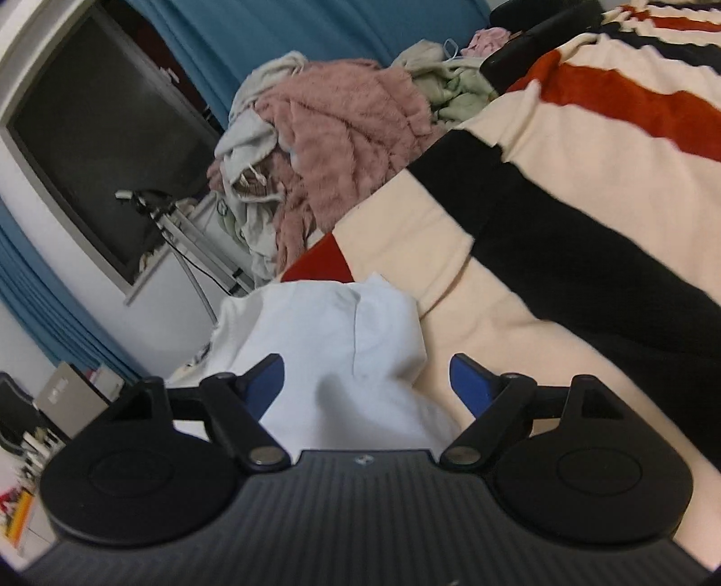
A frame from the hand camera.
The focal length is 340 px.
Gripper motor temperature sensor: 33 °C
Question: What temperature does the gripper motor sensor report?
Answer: The gripper motor sensor reports a temperature of 33 °C.

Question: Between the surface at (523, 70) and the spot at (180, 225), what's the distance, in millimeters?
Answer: 1301

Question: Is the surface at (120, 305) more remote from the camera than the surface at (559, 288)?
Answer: Yes

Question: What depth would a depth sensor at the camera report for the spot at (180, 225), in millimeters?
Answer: 1164

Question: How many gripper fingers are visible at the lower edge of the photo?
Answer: Two gripper fingers are visible.

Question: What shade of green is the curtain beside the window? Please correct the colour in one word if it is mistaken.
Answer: Blue

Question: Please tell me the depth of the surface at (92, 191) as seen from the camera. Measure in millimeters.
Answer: 1256

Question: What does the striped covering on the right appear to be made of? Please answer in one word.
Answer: Fabric

